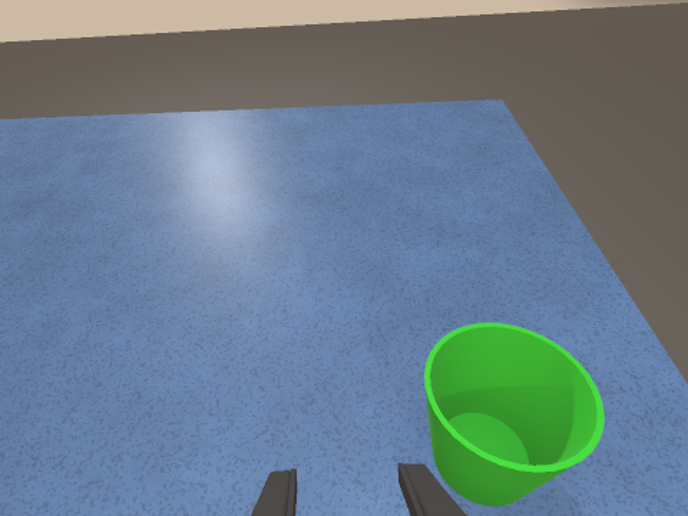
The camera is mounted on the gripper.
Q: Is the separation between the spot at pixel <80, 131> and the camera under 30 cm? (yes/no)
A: No
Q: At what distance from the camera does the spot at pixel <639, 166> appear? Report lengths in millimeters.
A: Approximately 2130 mm
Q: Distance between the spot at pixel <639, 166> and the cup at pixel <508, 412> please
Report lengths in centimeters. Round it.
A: Approximately 228 cm
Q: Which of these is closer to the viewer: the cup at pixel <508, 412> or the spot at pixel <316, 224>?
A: The cup at pixel <508, 412>
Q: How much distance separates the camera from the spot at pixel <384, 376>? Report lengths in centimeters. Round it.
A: Approximately 33 cm
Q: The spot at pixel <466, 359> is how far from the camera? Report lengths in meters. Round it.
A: Approximately 0.27 m
